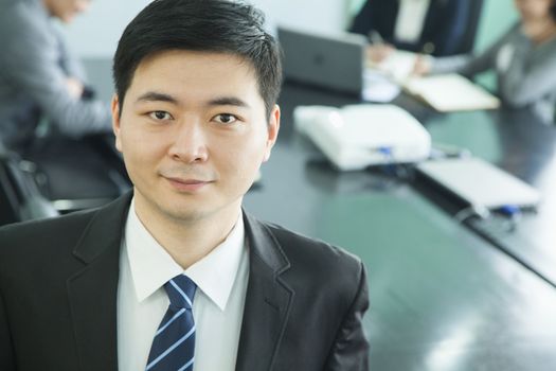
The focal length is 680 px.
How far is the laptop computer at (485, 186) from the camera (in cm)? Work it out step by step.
Opposite edges: (415, 165), (540, 199)
Real size ≈ 39.0 cm
Size in the image = √((540 − 415)² + (199 − 165)²) = 130 px
Depth = focal length × real size / size in the image = 680 × 39.0 / 130 = 204.0 cm
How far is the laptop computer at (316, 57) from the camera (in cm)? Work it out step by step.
Opposite edges: (282, 61), (363, 61)
Real size ≈ 34.1 cm
Size in the image = 363 − 282 = 81 px
Depth = focal length × real size / size in the image = 680 × 34.1 / 81 = 286.3 cm
